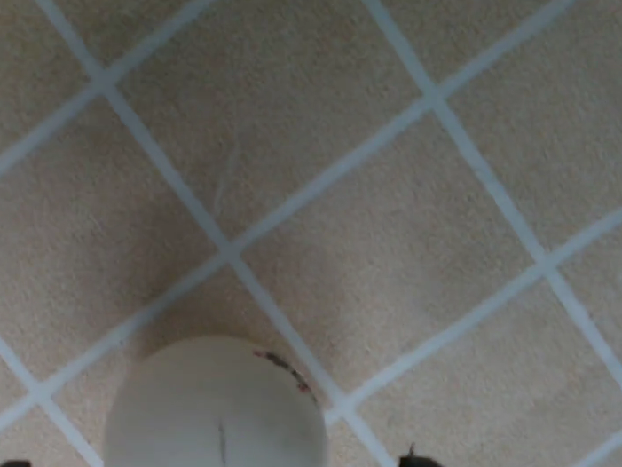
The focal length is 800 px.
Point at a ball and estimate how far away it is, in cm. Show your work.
Location: (215, 448)
Endpoints: (104, 452), (326, 452)
Span in pixels = 326 - 104 = 222 px
Actual span ≈ 3.7 cm
Depth = focal length · actual span / span in pixels = 800 · 3.7 / 222 = 13.3 cm
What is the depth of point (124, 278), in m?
0.157
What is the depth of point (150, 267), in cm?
15.7
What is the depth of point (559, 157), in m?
0.154
